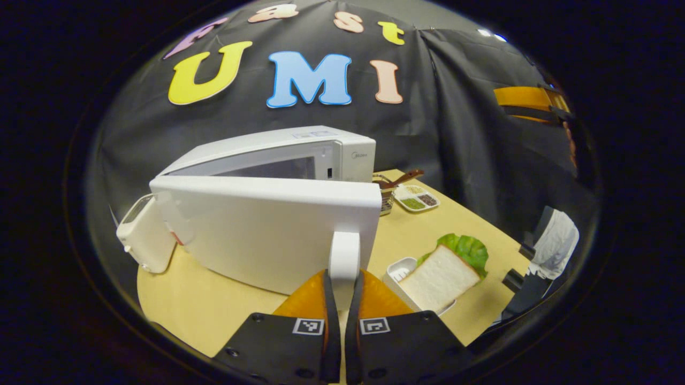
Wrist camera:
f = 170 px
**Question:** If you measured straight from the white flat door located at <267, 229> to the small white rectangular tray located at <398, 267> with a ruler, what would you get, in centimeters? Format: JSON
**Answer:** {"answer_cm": 30.2}

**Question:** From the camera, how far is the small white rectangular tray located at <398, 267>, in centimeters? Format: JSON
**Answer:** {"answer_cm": 33.1}

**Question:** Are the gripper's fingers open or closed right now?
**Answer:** The fingers look nearly closed, with only a narrow gap between their tips around the white handle.

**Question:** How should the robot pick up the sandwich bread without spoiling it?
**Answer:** It should grip the bread gently by its edges, or lift the dish underneath, so the soft slice isn't squashed.

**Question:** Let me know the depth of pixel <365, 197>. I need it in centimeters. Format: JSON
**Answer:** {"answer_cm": 13.0}

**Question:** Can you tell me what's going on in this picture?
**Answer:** A gripper with orange fingers is at the handle of a white microwave's open door on a light-colored table with bread, lettuce and a small divided dish, in front of a black curtain with colorful letters.

